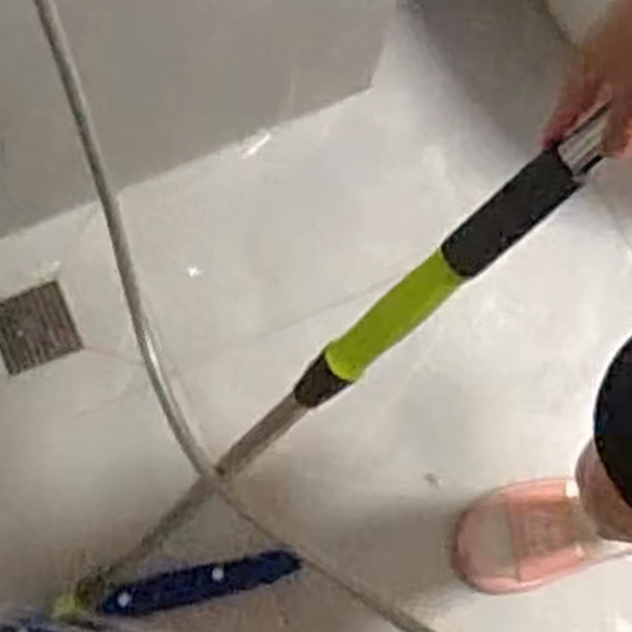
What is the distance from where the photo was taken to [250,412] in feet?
4.643

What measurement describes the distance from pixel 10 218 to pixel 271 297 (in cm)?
35.3

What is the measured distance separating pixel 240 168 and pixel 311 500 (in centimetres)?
48.8

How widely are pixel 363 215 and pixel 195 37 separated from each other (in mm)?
414

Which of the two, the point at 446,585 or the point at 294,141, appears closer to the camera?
the point at 446,585

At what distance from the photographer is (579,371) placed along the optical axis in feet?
4.748

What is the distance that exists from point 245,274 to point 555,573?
21.46 inches

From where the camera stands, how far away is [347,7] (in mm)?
1304

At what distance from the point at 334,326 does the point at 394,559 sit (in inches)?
12.82

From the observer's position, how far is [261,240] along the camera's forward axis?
146.8 cm

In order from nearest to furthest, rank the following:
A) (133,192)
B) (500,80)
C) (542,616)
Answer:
(542,616)
(133,192)
(500,80)

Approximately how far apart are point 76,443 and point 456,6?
813mm

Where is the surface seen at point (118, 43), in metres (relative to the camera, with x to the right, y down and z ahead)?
(-0.220, -0.304, 1.155)

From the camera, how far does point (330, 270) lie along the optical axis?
4.847ft

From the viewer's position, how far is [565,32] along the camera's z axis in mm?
1561

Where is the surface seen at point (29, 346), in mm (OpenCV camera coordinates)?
(-378, 40, 1371)

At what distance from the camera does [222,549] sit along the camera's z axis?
1.265 m

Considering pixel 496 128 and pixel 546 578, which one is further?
pixel 496 128

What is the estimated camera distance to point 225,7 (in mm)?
1187

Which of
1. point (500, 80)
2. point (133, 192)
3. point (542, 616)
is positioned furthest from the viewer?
point (500, 80)

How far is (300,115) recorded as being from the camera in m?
1.468

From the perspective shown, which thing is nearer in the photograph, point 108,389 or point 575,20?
point 108,389

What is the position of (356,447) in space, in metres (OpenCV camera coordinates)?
(0.052, 0.170, 1.371)
